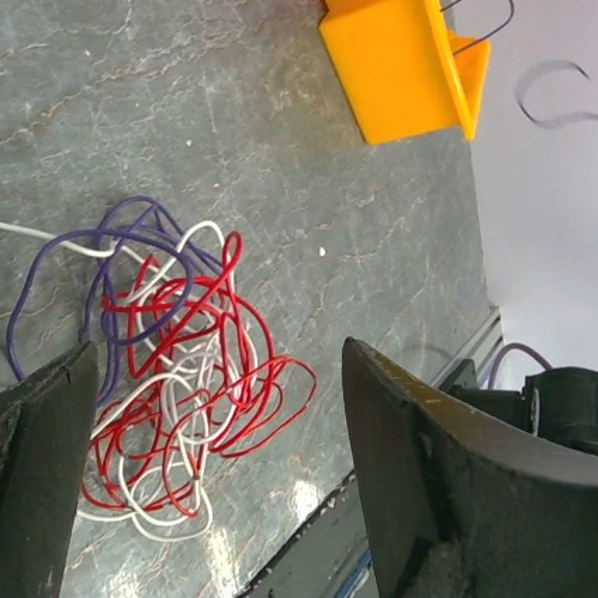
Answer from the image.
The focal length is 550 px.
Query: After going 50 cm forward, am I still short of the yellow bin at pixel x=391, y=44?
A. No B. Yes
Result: A
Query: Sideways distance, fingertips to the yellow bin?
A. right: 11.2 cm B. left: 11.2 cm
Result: A
